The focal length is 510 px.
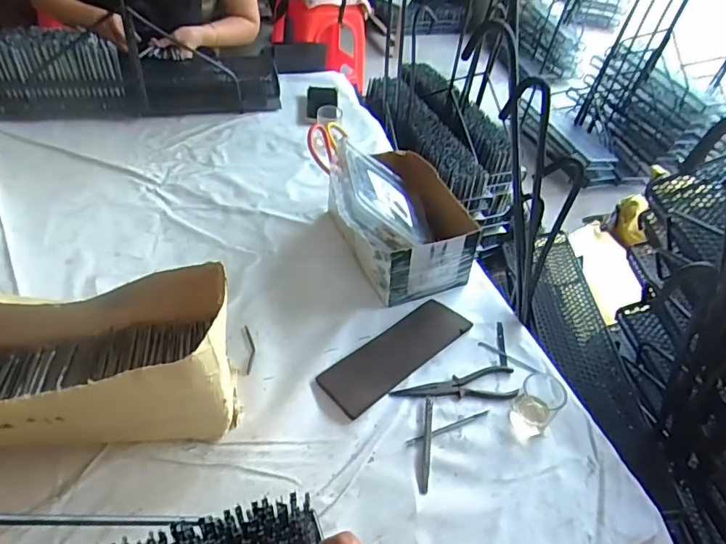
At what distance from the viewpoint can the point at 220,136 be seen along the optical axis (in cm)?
118.1

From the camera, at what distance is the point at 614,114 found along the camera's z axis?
2.557 m

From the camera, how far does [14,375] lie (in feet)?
2.229

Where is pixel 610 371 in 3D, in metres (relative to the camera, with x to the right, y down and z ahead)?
(0.465, 0.186, 0.960)

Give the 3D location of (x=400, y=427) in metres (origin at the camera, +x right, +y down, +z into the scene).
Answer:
(0.051, 0.211, 0.693)

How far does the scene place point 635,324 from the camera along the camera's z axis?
0.970 m

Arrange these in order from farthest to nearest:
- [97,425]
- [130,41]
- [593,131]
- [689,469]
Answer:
[593,131] → [130,41] → [689,469] → [97,425]

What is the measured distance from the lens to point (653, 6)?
2.245 m

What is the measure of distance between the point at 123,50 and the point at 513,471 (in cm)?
113.3

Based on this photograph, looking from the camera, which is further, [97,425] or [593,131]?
[593,131]

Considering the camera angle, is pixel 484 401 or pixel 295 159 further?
pixel 295 159

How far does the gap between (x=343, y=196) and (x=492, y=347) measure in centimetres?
34.1

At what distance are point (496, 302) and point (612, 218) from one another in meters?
1.161

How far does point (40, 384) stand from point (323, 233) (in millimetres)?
516

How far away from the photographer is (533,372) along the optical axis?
77.1cm

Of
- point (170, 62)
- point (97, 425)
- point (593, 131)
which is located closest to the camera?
point (97, 425)

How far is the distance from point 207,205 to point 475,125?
0.902 m

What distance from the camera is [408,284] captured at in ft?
2.757

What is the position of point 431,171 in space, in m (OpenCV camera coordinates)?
(0.128, -0.187, 0.953)

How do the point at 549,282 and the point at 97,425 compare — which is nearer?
the point at 97,425

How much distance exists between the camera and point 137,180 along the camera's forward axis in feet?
3.424

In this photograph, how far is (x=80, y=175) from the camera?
1030 millimetres

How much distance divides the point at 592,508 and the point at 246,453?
0.438 m
